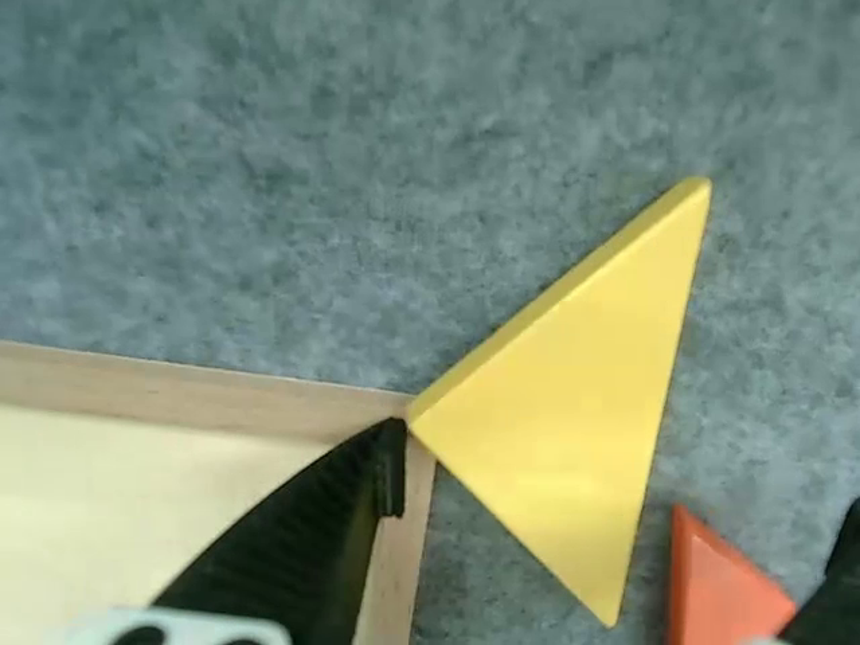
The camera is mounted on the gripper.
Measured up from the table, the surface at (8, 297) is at 0.000 meters.
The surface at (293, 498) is 0.031 meters above the table.
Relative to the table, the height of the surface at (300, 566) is 0.045 meters.
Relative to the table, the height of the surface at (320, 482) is 0.026 meters.
